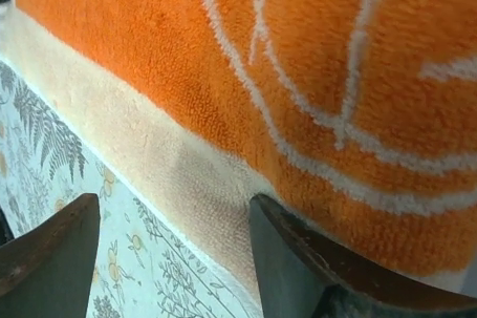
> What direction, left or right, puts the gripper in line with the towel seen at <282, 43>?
The answer is right.
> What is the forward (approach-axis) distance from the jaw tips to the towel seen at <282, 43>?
Roughly 26 millimeters.
